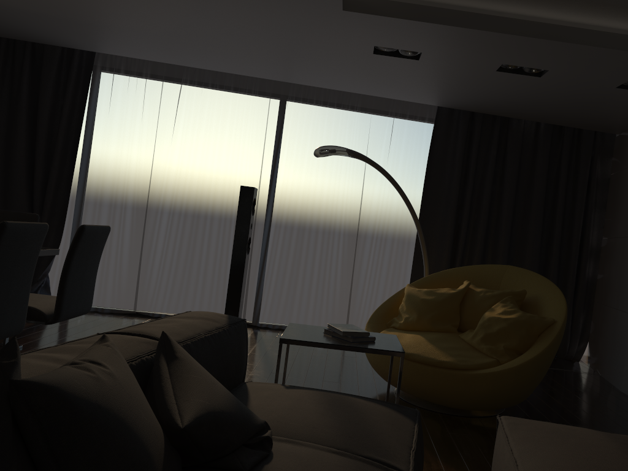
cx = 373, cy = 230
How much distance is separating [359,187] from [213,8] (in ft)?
8.54

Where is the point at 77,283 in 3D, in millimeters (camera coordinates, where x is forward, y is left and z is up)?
(3105, 1703, -308)

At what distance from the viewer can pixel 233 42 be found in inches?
169

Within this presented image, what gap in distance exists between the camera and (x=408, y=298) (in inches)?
165

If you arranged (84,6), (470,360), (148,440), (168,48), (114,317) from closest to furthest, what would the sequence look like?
(148,440) < (470,360) < (84,6) < (168,48) < (114,317)

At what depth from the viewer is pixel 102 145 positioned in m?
5.52

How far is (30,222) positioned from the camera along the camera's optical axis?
2.50 meters

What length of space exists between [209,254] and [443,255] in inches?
95.3

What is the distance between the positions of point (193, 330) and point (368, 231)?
3.96m

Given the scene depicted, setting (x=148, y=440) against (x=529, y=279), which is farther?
(x=529, y=279)

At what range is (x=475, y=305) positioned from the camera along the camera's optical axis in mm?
3986

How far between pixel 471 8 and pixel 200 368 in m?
2.99

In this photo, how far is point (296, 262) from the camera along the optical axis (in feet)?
18.9

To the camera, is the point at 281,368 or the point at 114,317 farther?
the point at 114,317

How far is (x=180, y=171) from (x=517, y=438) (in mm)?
4548

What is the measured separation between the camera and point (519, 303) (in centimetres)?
398

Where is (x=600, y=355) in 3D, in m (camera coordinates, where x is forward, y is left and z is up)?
(5.50, -2.31, -1.28)

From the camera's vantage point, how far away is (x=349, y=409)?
2013 mm

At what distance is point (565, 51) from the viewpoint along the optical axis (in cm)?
365

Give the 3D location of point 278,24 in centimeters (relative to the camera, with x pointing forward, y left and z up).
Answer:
(379, 66, 145)

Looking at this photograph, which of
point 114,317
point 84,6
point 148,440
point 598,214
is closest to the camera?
point 148,440

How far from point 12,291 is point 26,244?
0.73 ft

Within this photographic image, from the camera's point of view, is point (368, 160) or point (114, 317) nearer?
point (368, 160)
